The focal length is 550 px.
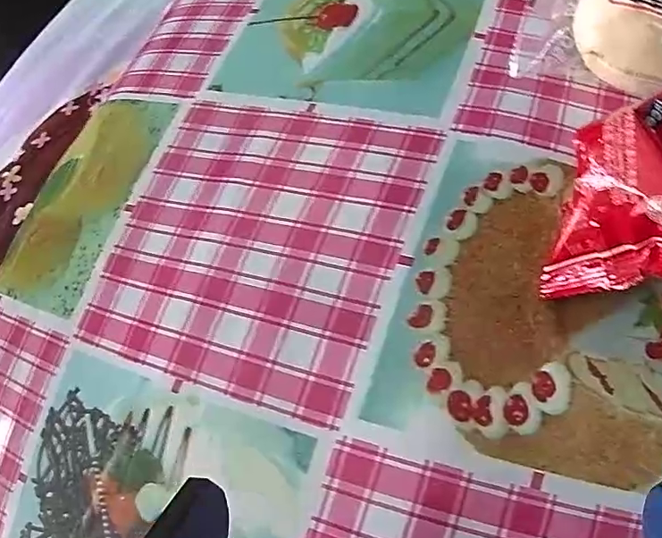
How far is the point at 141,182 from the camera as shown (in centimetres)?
24.2

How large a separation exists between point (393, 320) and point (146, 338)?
95 mm

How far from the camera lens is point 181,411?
185mm

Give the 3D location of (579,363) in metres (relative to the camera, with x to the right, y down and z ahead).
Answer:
(0.077, 0.029, 0.157)

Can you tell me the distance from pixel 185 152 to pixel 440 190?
0.388 ft

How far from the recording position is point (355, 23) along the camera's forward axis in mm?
254

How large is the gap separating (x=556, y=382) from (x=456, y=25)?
0.174m

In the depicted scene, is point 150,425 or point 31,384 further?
point 31,384

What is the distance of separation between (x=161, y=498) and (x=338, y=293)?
9.5 centimetres

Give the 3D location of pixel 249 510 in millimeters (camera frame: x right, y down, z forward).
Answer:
(-28, 75, 162)

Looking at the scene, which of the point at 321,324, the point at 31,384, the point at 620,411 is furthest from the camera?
the point at 31,384

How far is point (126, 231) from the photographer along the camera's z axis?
0.758ft

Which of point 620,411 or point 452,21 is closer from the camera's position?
point 620,411

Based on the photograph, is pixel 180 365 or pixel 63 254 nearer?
pixel 180 365

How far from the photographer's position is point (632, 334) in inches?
6.19

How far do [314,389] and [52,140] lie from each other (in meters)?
0.220

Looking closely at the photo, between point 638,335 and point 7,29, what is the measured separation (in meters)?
0.646

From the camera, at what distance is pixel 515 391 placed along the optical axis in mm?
158

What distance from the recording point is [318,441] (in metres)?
0.167

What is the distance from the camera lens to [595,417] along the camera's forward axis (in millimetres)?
148

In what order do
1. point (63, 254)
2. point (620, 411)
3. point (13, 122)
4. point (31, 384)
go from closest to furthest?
point (620, 411)
point (31, 384)
point (63, 254)
point (13, 122)

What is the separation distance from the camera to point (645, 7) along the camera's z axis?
0.542 feet

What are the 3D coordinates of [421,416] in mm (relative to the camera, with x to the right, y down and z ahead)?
(27, 45, 162)
